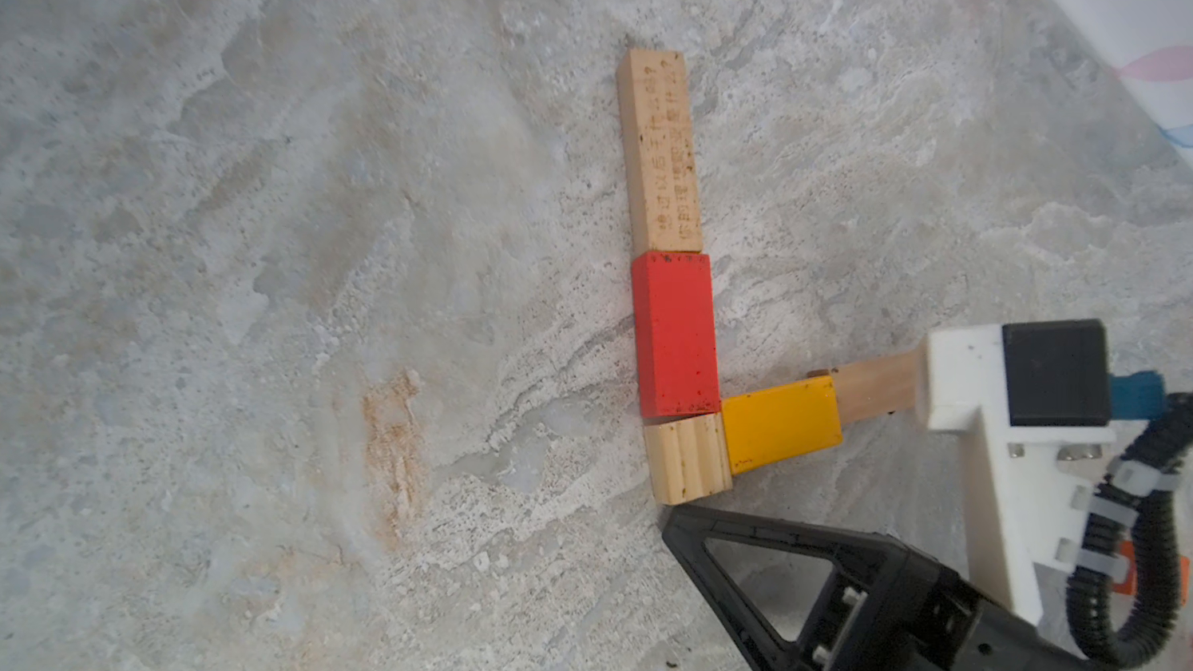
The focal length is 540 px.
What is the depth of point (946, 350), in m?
0.174
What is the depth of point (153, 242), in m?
0.162
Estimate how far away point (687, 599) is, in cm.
22.3
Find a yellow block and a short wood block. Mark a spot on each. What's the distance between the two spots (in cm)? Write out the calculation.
Yellow block: at (783, 421), depth ≈ 22.6 cm
Short wood block: at (687, 448), depth ≈ 20.9 cm
Difference across the image ≈ 4.5 cm
Depth difference = 22.6 - 20.9 = 1.7 cm
Straight-line distance = √(difference across the image² + depth difference²) = √(4.5² + 1.7²) = 4.8 cm
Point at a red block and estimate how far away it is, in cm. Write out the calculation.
Position in the image: (671, 278)
Edge pixels: (670, 253), (681, 415)
Span in the image = √((681 - 670)² + (415 - 253)²) = 162 px
True span ≈ 6.0 cm
Depth = focal length × true span / span in the image = 540 × 6.0 / 162 = 20.0 cm
